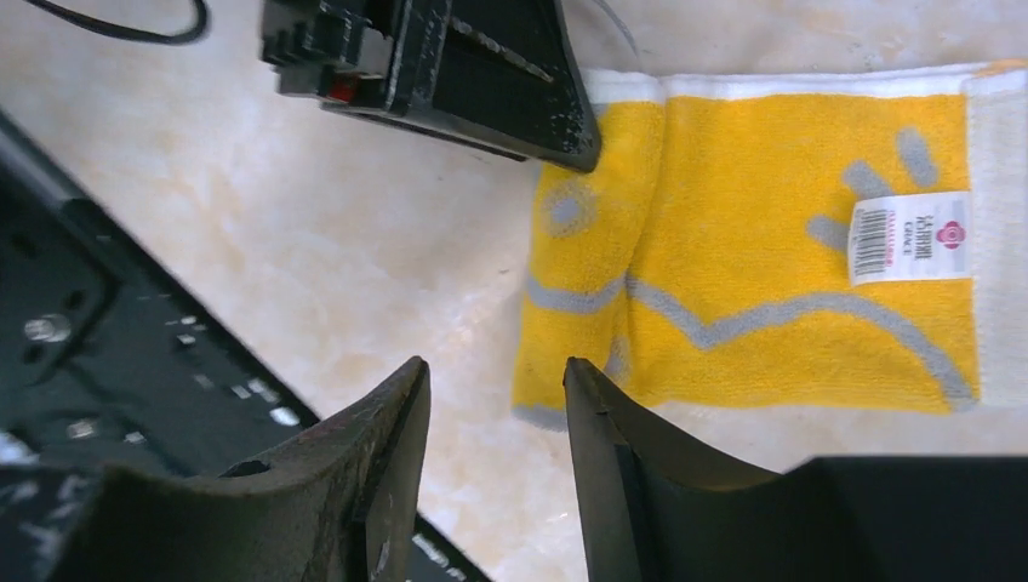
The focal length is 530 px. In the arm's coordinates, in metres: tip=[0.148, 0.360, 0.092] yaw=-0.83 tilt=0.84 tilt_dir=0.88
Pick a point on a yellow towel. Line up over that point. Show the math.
Yellow towel: pixel (694, 291)
Spot straight below the gripper: (522, 344)
Error right in the picture ≈ 0.064 m
Error up in the picture ≈ 0.020 m
Picture right, in the arm's axes = (cos(yaw), sin(yaw)) = (cos(-0.83), sin(-0.83)) = (0.675, -0.738)
Picture up, in the arm's axes = (-sin(yaw), cos(yaw)) = (0.738, 0.675)
Move = error right × picture right + error up × picture up = 0.064 × (0.675, -0.738) + 0.020 × (0.738, 0.675) = (0.058, -0.034) m
Target = tip + move = (0.148, 0.360) + (0.058, -0.034) = (0.206, 0.326) m
Distance to move = √(0.058² + (-0.034)²) = 0.067 m
Already lined up (within 0.02 m)? 0.067 ≥ 0.02, so no
